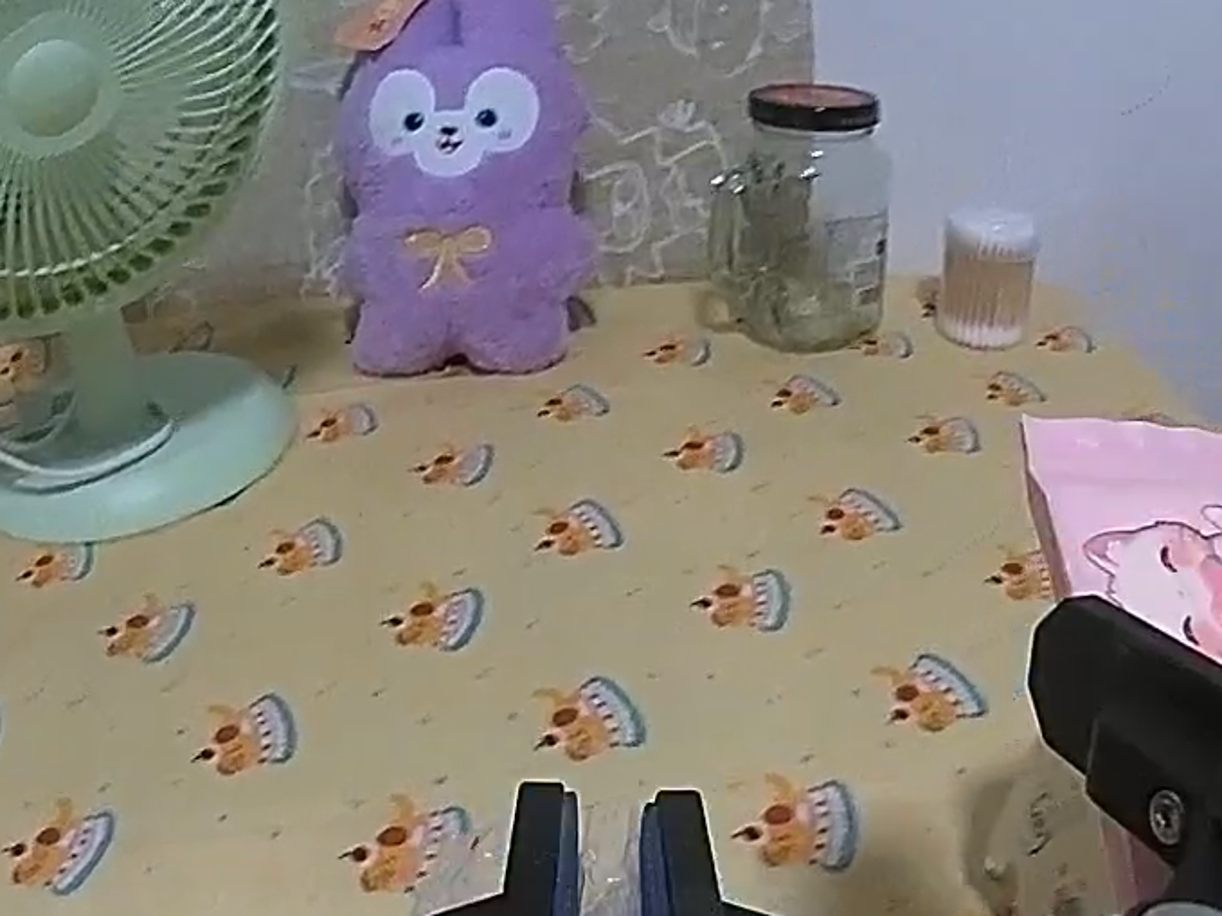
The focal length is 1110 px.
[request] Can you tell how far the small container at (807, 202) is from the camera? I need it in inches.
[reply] 22.1 inches
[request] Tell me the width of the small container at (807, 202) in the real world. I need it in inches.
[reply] 3.8 inches
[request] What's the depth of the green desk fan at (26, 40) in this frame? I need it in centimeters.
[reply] 32.2 centimeters
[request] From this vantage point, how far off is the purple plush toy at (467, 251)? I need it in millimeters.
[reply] 556 millimeters
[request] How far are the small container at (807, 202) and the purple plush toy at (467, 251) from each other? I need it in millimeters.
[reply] 180 millimeters
